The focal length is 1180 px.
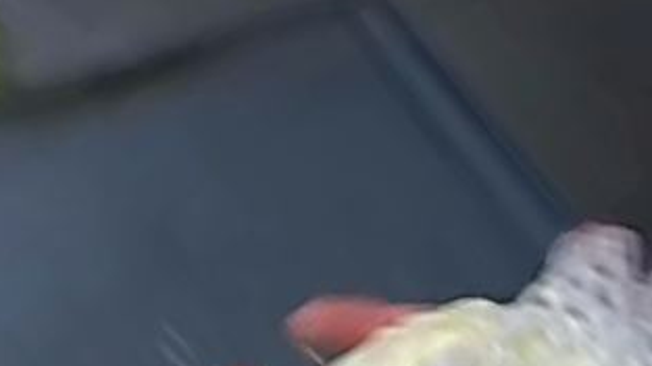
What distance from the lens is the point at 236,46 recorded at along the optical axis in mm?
710

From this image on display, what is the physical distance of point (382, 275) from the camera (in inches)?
23.66

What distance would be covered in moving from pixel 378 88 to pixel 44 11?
303 millimetres

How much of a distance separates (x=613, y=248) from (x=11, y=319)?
330mm

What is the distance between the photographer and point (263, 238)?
1.969ft

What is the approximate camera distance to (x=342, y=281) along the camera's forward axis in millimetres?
599

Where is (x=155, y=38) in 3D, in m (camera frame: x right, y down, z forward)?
(-0.119, -0.101, 0.817)

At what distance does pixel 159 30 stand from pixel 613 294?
1.784 feet

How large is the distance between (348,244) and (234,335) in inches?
3.00

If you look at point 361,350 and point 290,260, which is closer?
point 361,350

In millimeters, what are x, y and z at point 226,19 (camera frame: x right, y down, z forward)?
(-69, -112, 807)

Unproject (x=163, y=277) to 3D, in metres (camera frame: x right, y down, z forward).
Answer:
(-0.082, 0.048, 0.586)

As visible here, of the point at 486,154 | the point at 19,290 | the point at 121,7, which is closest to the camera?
the point at 19,290

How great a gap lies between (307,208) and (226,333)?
79 mm

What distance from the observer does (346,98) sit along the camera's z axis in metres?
0.663

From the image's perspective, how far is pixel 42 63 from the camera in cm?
83.5

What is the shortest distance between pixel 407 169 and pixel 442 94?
6.9 centimetres

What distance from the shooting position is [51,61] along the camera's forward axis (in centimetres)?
83.4

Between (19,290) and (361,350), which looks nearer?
(361,350)

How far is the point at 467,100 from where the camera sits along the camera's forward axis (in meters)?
0.685

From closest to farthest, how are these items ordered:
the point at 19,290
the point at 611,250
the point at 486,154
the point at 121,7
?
the point at 611,250 < the point at 19,290 < the point at 486,154 < the point at 121,7

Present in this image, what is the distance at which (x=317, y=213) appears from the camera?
2.002ft
